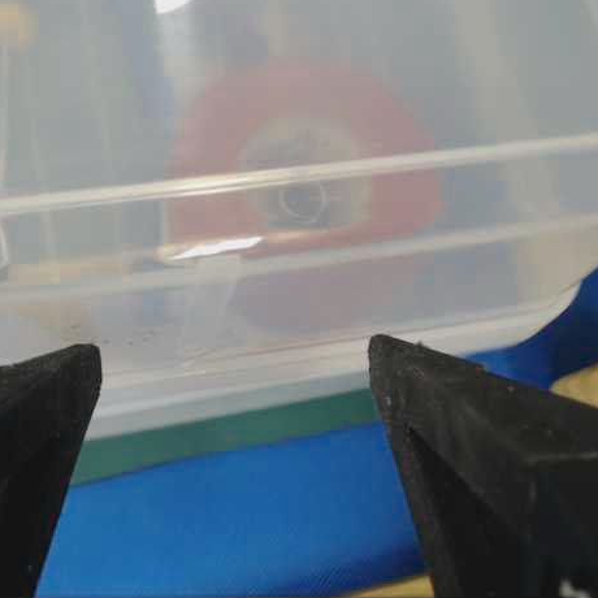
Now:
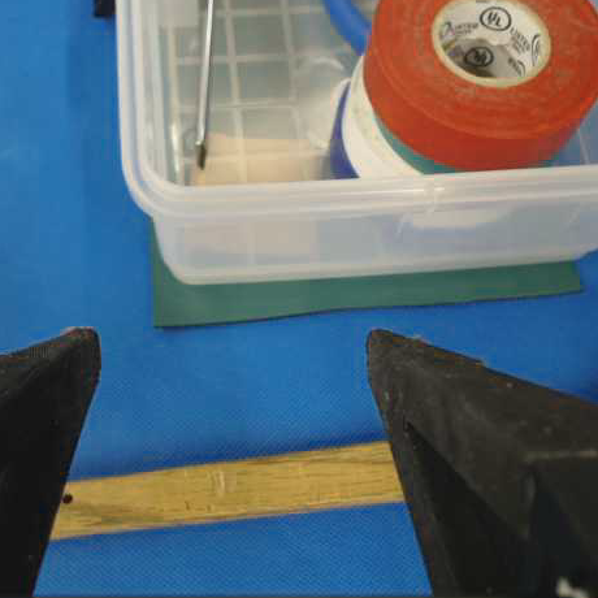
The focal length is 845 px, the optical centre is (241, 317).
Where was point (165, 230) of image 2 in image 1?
out of view
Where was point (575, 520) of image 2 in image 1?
on the gripper
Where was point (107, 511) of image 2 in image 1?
out of view
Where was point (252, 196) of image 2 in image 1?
hidden
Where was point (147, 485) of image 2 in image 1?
out of view
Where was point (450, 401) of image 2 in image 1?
on the gripper
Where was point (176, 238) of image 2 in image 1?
out of view
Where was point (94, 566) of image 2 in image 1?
out of view
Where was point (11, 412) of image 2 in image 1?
on the gripper
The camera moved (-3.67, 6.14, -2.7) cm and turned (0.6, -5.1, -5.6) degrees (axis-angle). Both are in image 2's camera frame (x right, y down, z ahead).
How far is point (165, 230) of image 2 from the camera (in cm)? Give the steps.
Same point in image 1: out of view, so can't triangulate
Estimated depth ≈ 27.1 cm
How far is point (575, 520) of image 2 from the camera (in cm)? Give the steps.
Same point in image 1: it moves with the camera, so can't triangulate
Estimated depth ≈ 8.3 cm
